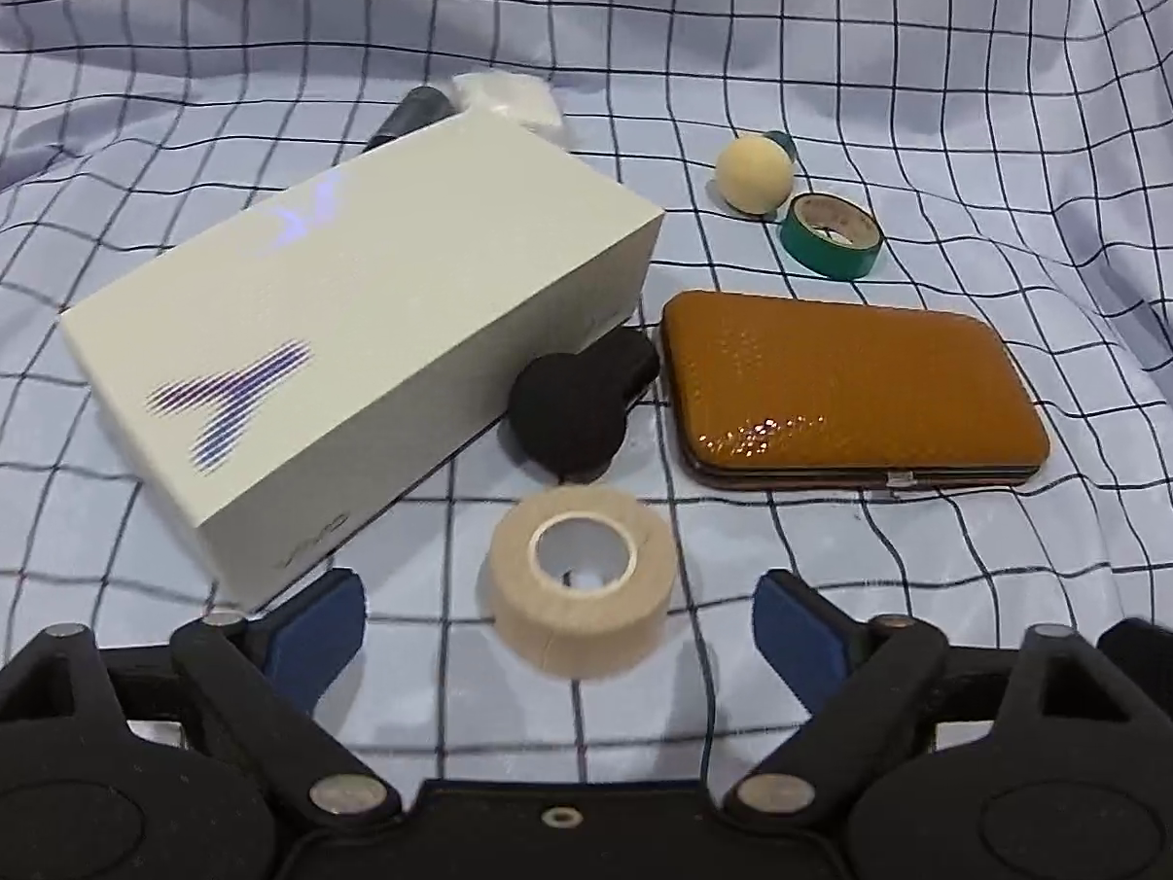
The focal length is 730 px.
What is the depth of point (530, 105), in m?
0.337
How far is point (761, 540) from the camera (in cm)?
21.7
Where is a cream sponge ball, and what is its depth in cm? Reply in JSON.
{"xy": [749, 172], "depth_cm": 32.1}
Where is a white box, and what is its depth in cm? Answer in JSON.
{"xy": [365, 352], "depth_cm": 18.4}
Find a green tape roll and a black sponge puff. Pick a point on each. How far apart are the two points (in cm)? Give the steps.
Green tape roll: pixel (832, 235), depth ≈ 31.1 cm
Black sponge puff: pixel (579, 405), depth ≈ 22.1 cm
Offset in the image plane ≈ 14.2 cm
Depth offset = 31.1 - 22.1 = 9.0 cm
Distance = √(offset in the image plane² + depth offset²) = √(14.2² + 9.0²) = 16.8 cm
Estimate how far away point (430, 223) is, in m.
0.220
